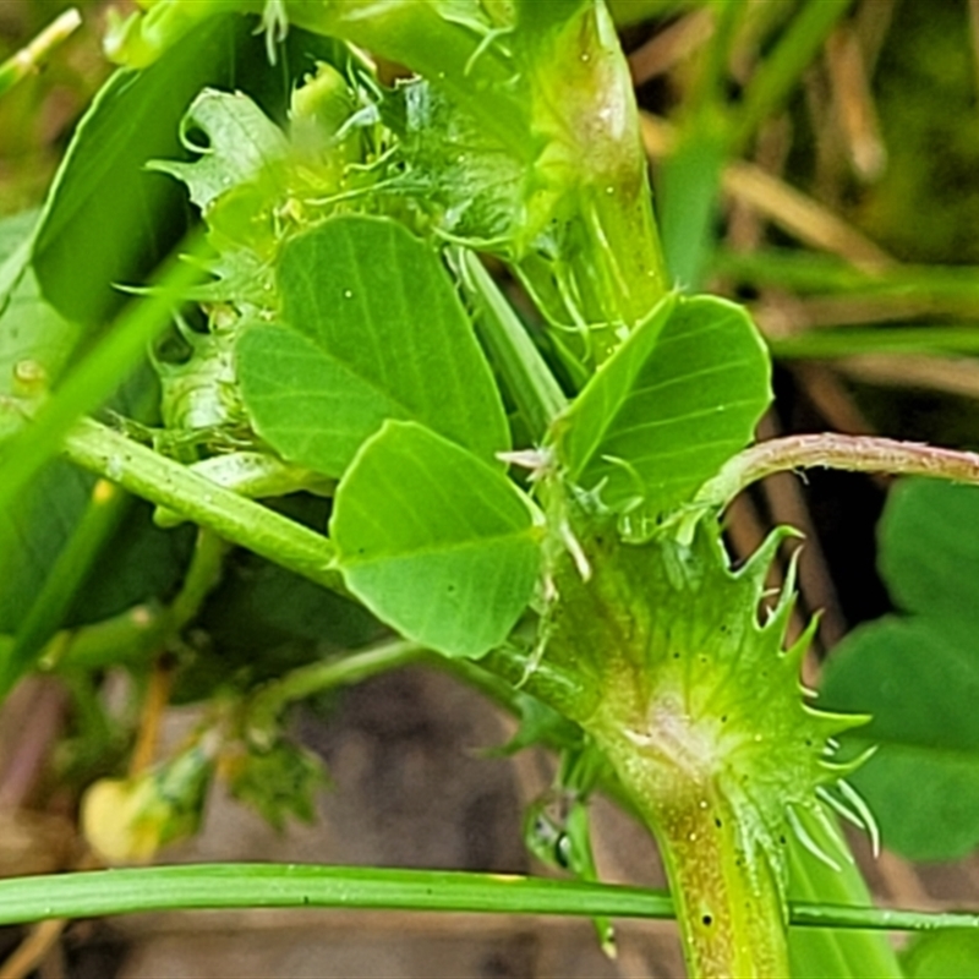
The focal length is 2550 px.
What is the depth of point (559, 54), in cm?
7.6
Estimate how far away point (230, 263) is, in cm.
7.7
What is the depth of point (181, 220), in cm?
9.2
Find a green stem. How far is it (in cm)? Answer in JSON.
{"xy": [203, 503], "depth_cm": 7.7}
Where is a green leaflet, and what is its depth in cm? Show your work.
Position in the image: (137, 132)
Edges: (47, 299), (242, 17)
Size in pixels = √((242 − 47)² + (299 − 17)²) = 343 px
True size ≈ 1.2 cm
Depth = focal length × true size ÷ size in pixels = 2550 × 1.2 ÷ 343 = 8.9 cm
